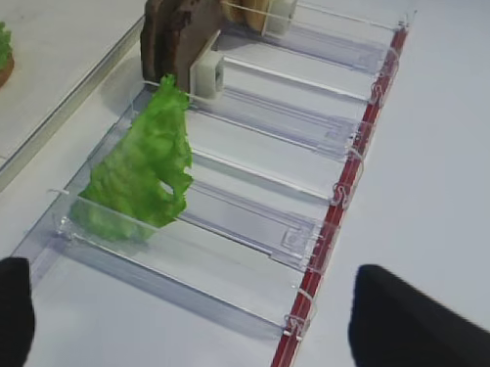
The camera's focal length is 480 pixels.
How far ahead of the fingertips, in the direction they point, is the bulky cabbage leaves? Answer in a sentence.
The approach depth from the fingertips to the bulky cabbage leaves is about 173 millimetres.
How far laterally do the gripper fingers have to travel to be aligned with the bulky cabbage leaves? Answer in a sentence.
The off-center distance of the bulky cabbage leaves from the gripper centerline is 33 millimetres left.
